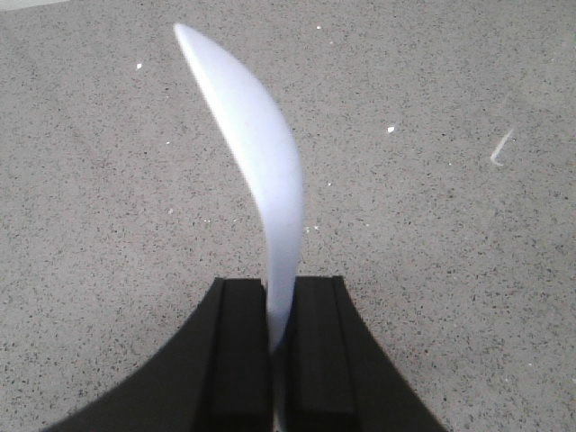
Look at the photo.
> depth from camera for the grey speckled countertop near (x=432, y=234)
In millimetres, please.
380 millimetres.
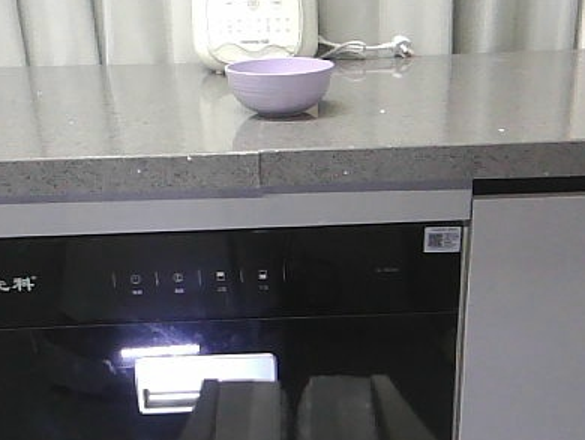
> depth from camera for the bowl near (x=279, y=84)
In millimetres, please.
864 millimetres.
